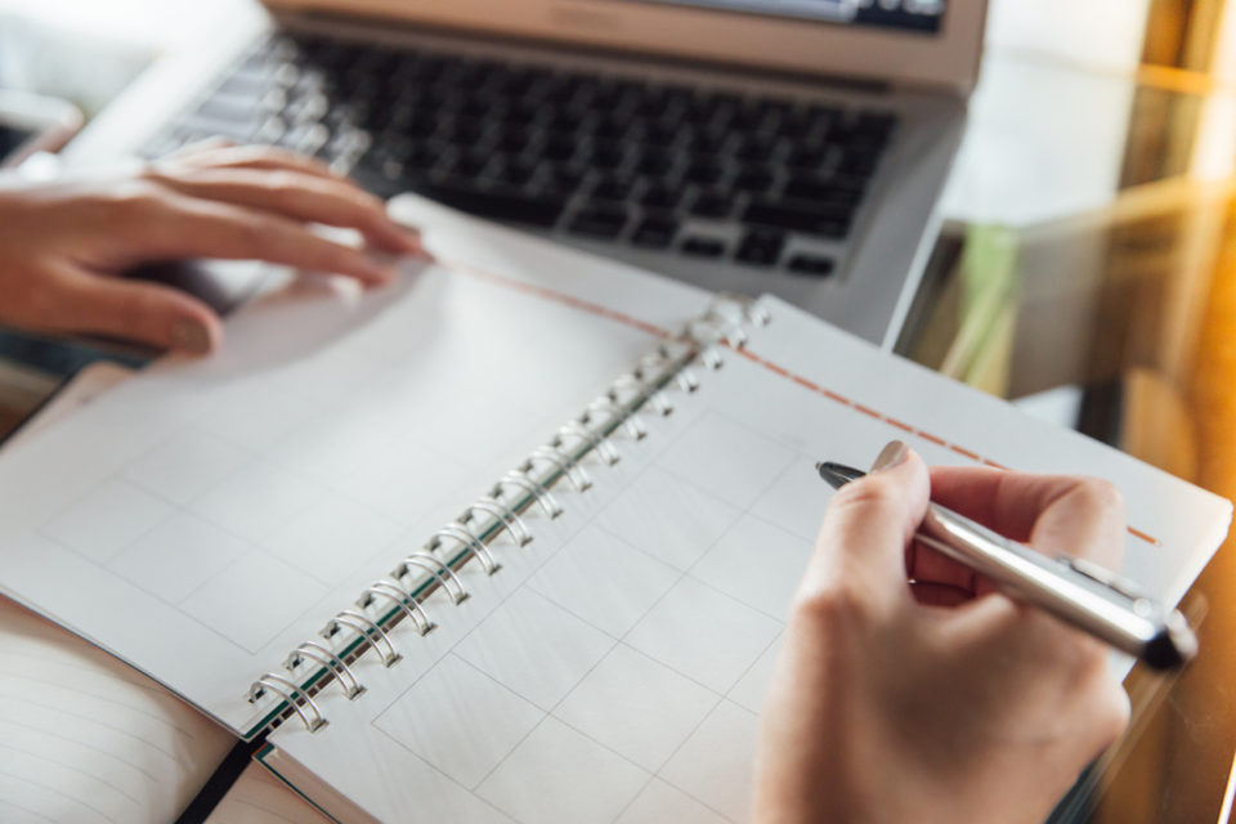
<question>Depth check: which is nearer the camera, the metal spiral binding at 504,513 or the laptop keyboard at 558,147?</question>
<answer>The metal spiral binding is nearer.</answer>
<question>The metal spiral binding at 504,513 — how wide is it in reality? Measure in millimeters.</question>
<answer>About 17 millimeters.</answer>
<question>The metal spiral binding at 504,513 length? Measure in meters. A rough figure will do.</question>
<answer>Maybe 0.19 meters.</answer>
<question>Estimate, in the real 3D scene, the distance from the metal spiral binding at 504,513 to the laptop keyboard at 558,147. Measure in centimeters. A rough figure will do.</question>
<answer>Estimated: 22 centimeters.</answer>
